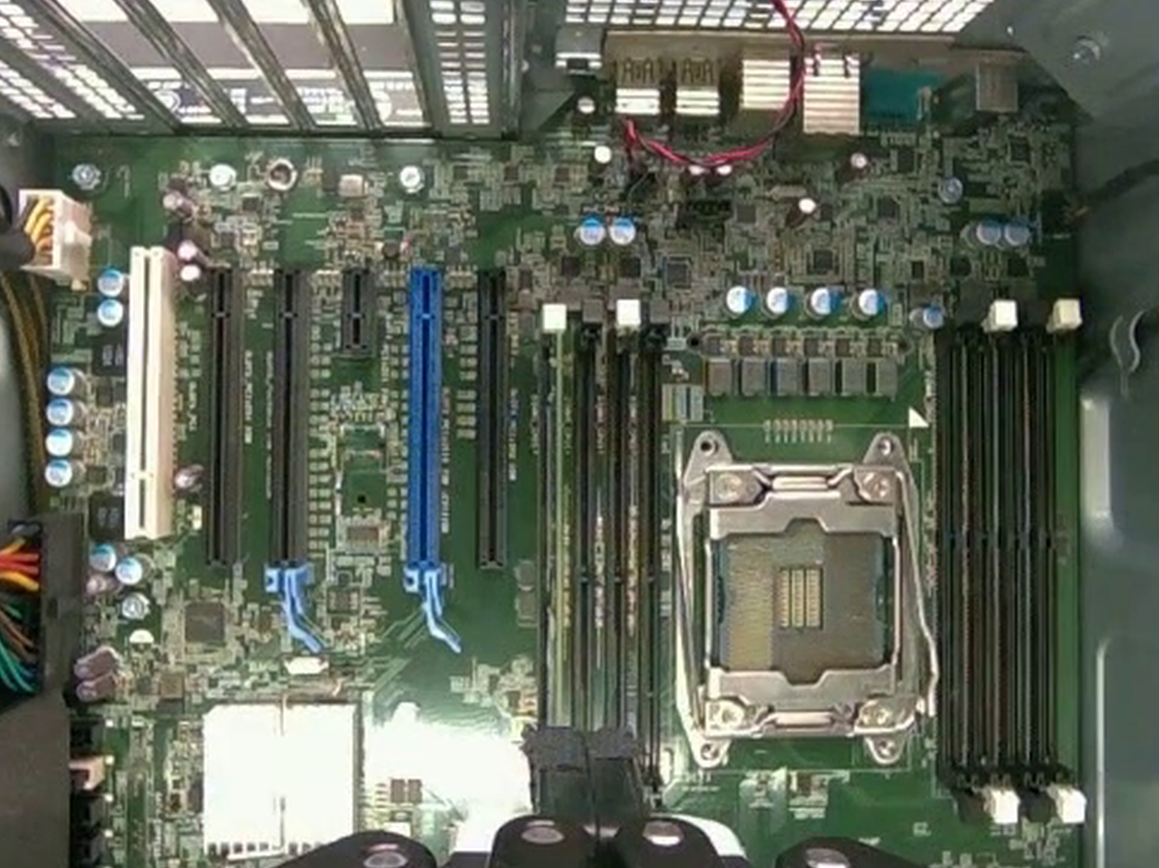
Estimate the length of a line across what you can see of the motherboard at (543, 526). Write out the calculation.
Real span: about 30.5 cm
Endpoints: (92, 531), (1074, 521)
Apparent span = sqrt((1074 - 92)^2 + (531 - 521)^2) = 982 px
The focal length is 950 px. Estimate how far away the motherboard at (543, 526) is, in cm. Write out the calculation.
Depth = focal length * real span / apparent span = 950 * 30.5 / 982 = 29.5 cm
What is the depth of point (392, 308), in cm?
29.3
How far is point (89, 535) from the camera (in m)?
0.28
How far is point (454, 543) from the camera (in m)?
0.29
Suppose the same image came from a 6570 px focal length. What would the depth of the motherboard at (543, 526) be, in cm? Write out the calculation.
Depth = focal length * real span / apparent span = 6570 * 30.5 / 982 = 204.1 cm
